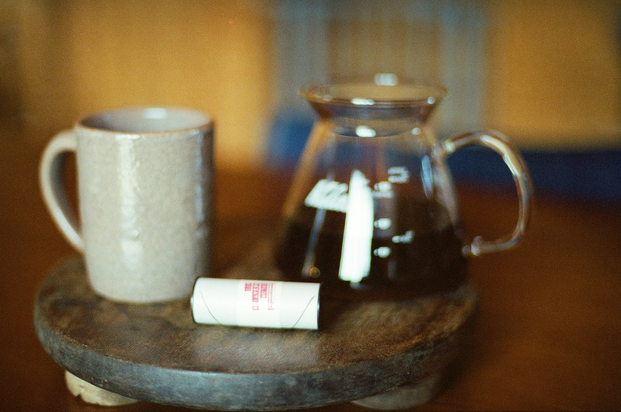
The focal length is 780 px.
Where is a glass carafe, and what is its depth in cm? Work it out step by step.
Position in the image: (381, 194)
Edge pixels: (361, 294), (405, 84)
Apparent size = √((405 − 361)² + (294 − 84)²) = 215 px
Real size ≈ 12.0 cm
Depth = focal length × real size / apparent size = 780 × 12.0 / 215 = 43.5 cm
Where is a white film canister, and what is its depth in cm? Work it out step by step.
Position in the image: (255, 303)
Edge pixels: (190, 300), (318, 306)
Apparent size = √((318 − 190)² + (306 − 300)²) = 128 px
Real size ≈ 6.4 cm
Depth = focal length × real size / apparent size = 780 × 6.4 / 128 = 39.0 cm
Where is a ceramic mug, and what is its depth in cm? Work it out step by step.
Position in the image: (136, 199)
Edge pixels: (125, 109), (151, 301)
Apparent size = √((151 − 125)² + (301 − 109)²) = 194 px
Real size ≈ 10.2 cm
Depth = focal length × real size / apparent size = 780 × 10.2 / 194 = 41.0 cm
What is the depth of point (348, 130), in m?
0.442
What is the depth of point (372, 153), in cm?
43.9
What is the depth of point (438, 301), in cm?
42.4
